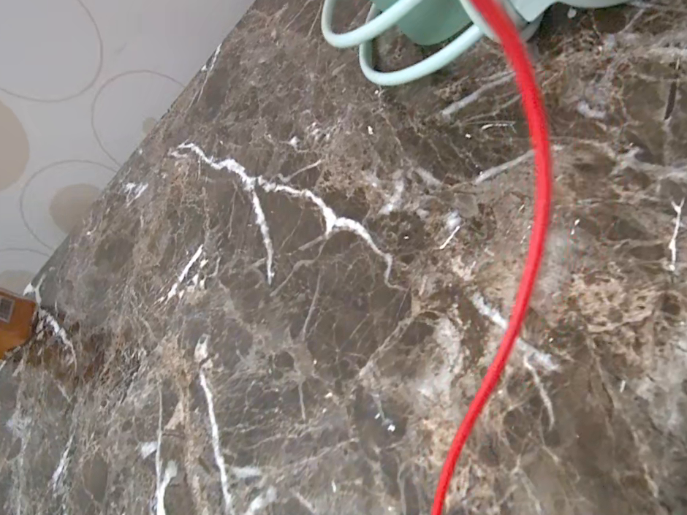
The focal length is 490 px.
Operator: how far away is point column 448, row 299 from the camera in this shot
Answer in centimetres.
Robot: The camera sees point column 448, row 299 at a depth of 19.9 centimetres.
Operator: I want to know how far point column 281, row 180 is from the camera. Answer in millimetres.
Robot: From the lens, point column 281, row 180 is about 334 millimetres away.
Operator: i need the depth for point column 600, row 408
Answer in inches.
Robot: From the viewpoint of this photo, point column 600, row 408 is 5.4 inches away.
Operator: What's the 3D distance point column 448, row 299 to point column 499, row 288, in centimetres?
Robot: Measured in 3D, the distance from point column 448, row 299 to point column 499, row 288 is 2.3 centimetres.
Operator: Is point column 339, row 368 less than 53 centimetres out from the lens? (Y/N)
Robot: Y
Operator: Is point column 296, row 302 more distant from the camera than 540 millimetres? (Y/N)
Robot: N
